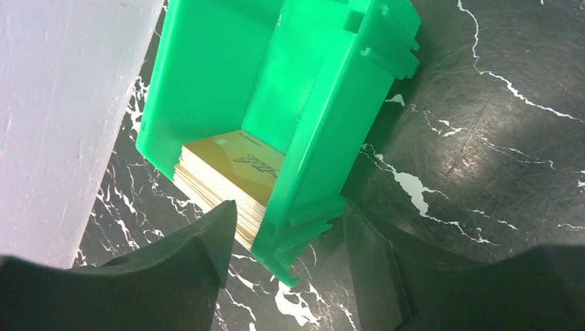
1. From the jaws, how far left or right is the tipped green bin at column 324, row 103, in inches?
Right by 0.8 in
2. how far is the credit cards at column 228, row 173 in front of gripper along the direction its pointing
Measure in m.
0.034 m
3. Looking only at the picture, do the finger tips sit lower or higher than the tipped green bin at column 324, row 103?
Lower
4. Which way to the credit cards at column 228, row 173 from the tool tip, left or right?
Left
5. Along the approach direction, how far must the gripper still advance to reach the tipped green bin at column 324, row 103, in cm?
1.2 cm
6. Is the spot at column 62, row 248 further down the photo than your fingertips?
Yes
